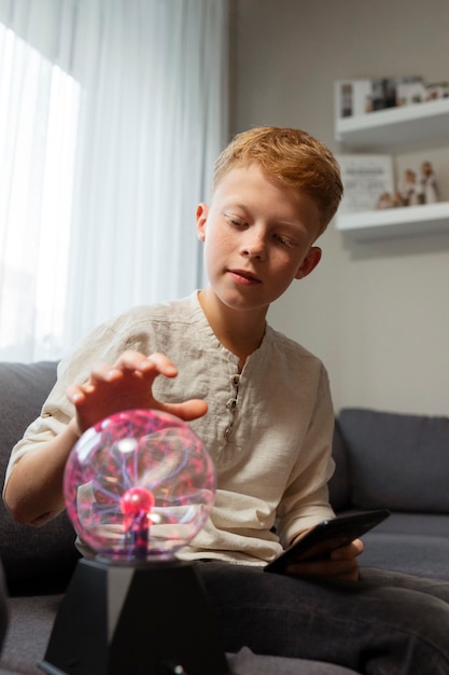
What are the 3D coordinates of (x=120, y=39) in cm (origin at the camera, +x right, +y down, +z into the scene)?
(-35, -101, 250)

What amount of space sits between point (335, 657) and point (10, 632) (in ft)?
1.39

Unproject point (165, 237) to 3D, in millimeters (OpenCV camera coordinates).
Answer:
(-218, -366, 2705)

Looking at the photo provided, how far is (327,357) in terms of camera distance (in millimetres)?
3131

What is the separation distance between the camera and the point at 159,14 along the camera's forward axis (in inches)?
108

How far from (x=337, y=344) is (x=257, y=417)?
1.95m

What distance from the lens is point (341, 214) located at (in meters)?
3.03

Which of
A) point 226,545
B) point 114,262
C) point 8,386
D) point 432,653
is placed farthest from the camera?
point 114,262

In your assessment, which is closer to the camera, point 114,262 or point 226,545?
point 226,545

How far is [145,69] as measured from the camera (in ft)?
8.70

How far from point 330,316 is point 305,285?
18 centimetres

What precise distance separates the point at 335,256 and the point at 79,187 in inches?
51.0

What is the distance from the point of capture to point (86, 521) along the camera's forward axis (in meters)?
0.75

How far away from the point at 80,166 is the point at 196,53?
1.03 meters

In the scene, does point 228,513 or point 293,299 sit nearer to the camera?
point 228,513

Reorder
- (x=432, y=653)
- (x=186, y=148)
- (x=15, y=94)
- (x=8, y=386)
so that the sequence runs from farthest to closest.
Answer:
(x=186, y=148), (x=15, y=94), (x=8, y=386), (x=432, y=653)

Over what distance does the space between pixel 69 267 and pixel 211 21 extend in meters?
1.52

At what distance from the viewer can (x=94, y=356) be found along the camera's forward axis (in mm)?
1086

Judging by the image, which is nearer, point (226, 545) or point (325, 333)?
point (226, 545)

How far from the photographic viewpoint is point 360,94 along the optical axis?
3.08 metres

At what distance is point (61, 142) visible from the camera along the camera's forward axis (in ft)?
7.13

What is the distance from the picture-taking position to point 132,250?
8.25ft

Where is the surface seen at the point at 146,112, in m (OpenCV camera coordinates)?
(-0.28, -0.80, 2.64)
